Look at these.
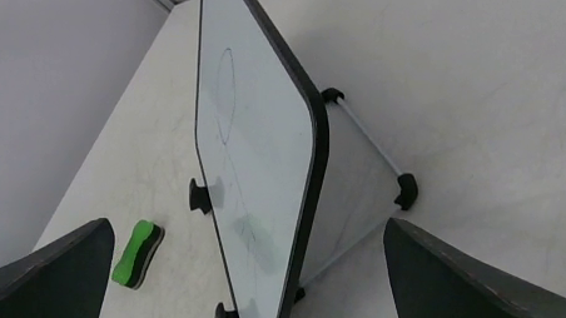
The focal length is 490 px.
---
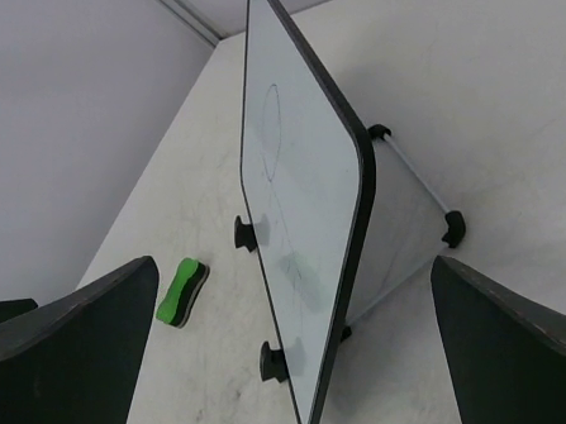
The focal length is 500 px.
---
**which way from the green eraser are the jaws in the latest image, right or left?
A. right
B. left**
A

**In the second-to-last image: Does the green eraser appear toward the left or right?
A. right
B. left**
B

